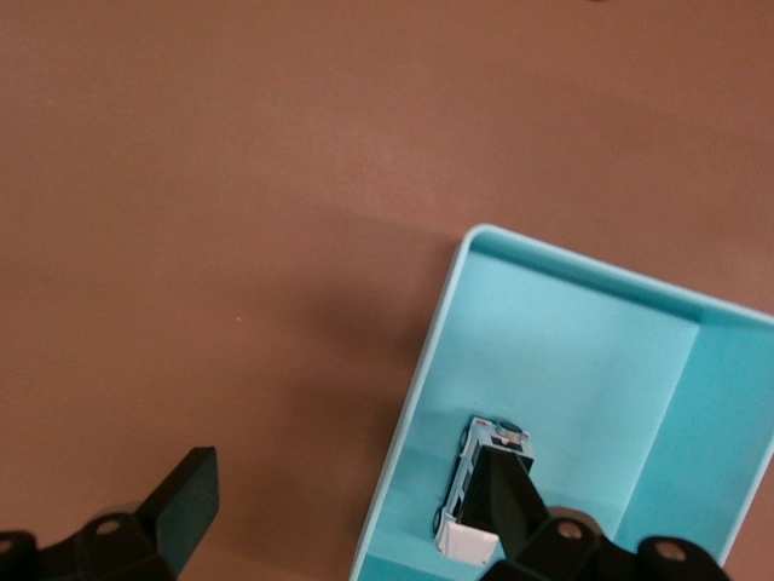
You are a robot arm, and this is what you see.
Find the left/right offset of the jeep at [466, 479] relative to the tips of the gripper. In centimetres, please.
7.5 to the right

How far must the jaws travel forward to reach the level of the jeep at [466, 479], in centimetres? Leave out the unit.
20.2

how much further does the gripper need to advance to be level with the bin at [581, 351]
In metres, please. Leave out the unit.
0.238

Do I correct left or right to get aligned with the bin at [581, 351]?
right

